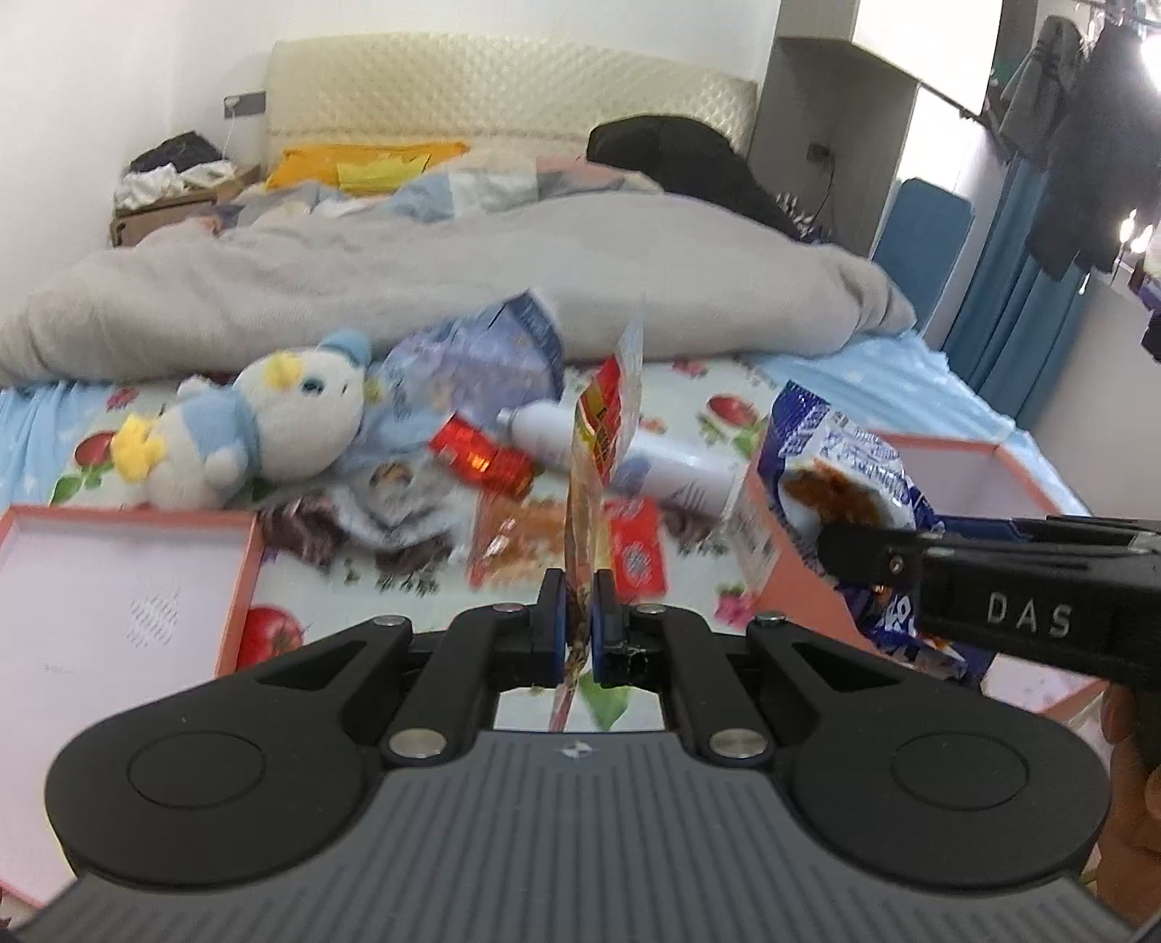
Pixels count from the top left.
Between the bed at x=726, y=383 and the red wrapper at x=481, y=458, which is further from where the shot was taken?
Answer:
the bed
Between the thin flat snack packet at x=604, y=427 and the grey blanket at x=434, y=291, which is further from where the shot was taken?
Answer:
the grey blanket
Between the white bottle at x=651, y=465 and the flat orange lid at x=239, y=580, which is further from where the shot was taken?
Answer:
the white bottle
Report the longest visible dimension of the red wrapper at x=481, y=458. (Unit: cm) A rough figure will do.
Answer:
approximately 10 cm
